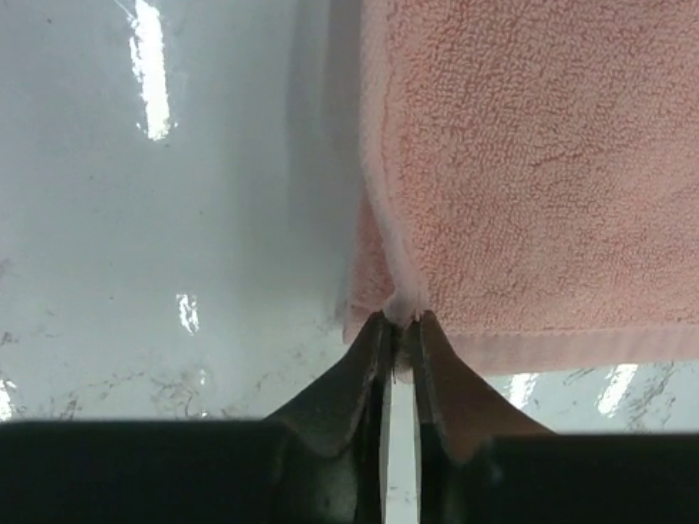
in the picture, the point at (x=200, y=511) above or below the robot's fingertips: below
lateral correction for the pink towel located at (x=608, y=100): right
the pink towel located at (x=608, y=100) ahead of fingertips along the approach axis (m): 0.03
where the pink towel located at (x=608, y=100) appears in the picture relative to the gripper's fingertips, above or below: above
